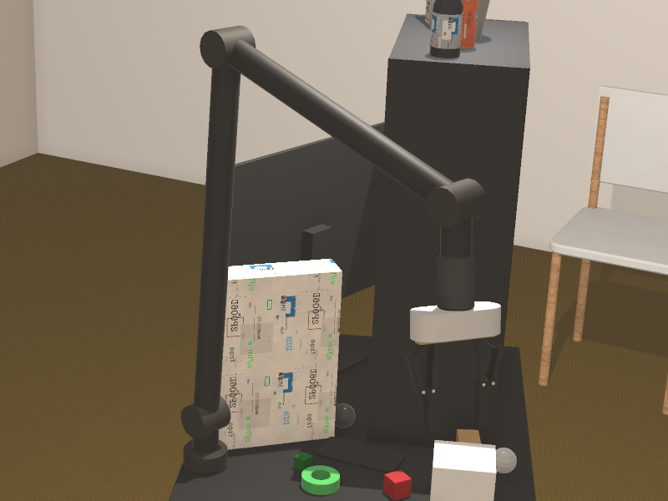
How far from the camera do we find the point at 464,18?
2206mm

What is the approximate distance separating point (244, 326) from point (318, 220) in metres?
0.39

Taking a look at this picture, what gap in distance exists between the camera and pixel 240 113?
569.3 cm

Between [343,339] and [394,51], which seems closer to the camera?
[394,51]

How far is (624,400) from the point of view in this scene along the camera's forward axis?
410.4 centimetres

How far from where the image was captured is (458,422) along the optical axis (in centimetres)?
234.5

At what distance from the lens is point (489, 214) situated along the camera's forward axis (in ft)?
7.25

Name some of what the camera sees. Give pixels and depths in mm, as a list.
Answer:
- block (397,485): 2189 mm
- box (280,352): 2294 mm

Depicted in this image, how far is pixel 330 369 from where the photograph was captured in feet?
7.66

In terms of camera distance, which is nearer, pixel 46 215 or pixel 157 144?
pixel 46 215

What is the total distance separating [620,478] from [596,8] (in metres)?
1.95

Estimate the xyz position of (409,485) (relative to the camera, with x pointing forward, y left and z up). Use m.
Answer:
(2.203, -0.121, -0.378)

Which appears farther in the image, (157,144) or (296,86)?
(157,144)

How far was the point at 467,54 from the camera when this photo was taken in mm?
2198

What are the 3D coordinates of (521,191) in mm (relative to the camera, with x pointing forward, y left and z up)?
(5261, -719, 226)

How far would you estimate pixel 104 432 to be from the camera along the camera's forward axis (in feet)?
12.38

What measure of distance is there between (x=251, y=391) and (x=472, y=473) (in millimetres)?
408

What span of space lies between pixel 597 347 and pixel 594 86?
1076 mm
